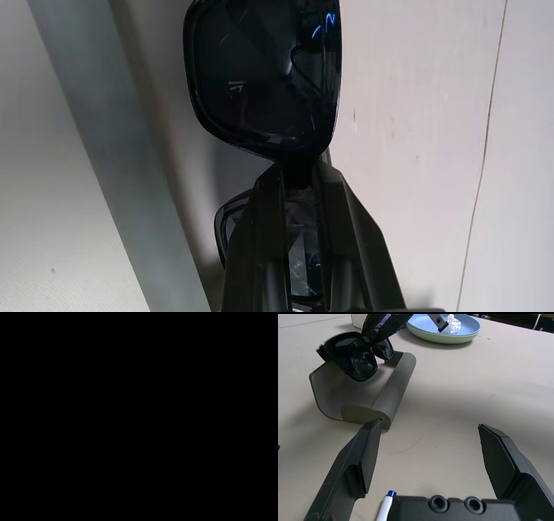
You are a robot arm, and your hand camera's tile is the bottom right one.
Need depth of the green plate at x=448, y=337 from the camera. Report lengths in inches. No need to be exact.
Approximately 15 inches
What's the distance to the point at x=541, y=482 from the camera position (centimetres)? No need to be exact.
Approximately 7 centimetres
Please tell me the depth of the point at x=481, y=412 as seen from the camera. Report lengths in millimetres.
Approximately 233 millimetres
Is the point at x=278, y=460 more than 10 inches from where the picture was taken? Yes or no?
No
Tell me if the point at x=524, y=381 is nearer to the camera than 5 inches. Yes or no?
No
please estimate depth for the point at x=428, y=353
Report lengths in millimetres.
Approximately 358 millimetres
